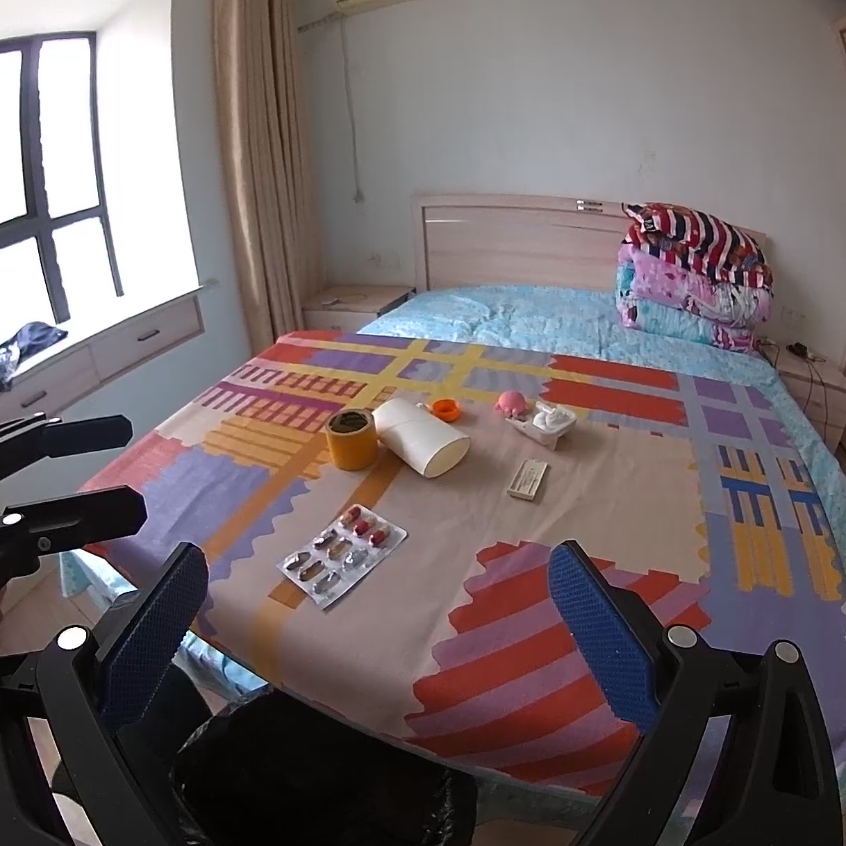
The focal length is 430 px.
Measured against the tape roll at pixel <352, 435>, the pink toy falls to the right in the image.
In image terms, the vertical direction the black bag at pixel <287, 793> must move to reach the pink toy is up.
Looking at the image, the white paper roll at pixel <421, 439> is positioned relative to the black bag at pixel <287, 793> in this vertical direction: up.
